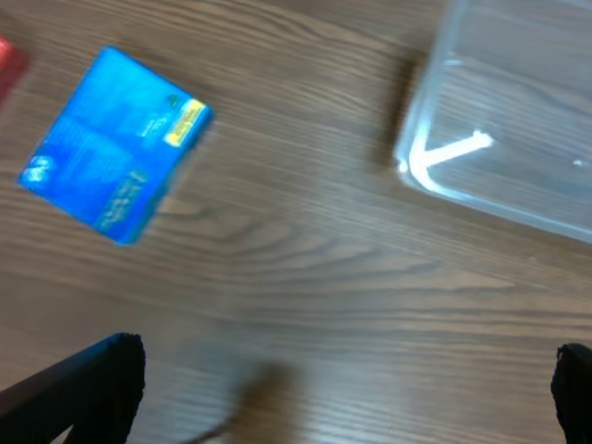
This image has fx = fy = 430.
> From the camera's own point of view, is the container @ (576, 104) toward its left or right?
right
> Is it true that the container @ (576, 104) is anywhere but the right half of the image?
no
